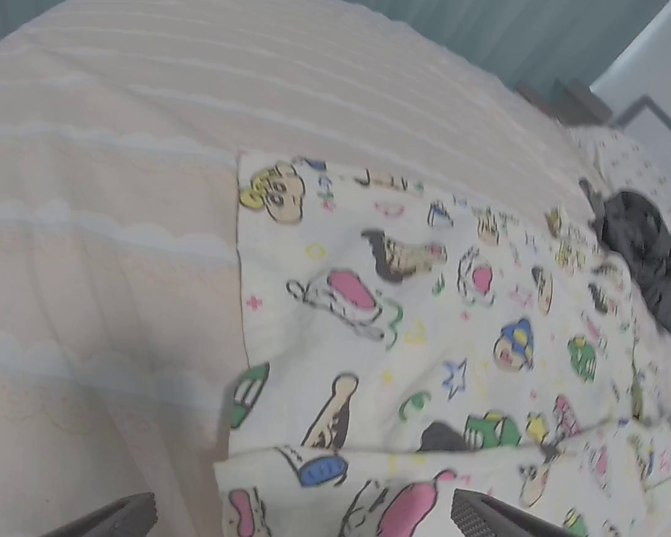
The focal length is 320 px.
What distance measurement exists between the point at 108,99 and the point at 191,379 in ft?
0.761

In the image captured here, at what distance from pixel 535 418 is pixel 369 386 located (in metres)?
0.143

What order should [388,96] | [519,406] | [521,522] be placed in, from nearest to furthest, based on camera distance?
1. [521,522]
2. [519,406]
3. [388,96]

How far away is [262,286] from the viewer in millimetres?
155

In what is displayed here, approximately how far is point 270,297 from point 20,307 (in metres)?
0.119

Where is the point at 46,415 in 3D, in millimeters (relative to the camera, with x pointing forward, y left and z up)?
(82, 111, -50)

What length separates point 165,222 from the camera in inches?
6.21

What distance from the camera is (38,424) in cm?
7.9

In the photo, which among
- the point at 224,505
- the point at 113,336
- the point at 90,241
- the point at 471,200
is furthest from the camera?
the point at 471,200

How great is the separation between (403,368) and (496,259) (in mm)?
168

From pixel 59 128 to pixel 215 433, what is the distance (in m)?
0.229

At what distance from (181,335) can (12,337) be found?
7.8 cm

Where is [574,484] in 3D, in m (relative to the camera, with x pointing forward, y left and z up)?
(0.156, -0.171, -0.135)

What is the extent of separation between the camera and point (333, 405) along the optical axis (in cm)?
12.5

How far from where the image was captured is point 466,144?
1.401ft

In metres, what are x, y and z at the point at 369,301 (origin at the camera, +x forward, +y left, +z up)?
(0.173, -0.019, -0.018)

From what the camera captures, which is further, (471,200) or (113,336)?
(471,200)

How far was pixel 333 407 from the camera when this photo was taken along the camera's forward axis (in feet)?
0.408

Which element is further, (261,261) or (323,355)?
(261,261)

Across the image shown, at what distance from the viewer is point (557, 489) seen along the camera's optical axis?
0.144 m

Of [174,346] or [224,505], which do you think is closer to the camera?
[224,505]

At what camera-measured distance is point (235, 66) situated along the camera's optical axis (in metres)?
0.301

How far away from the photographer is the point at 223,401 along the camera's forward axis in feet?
0.380
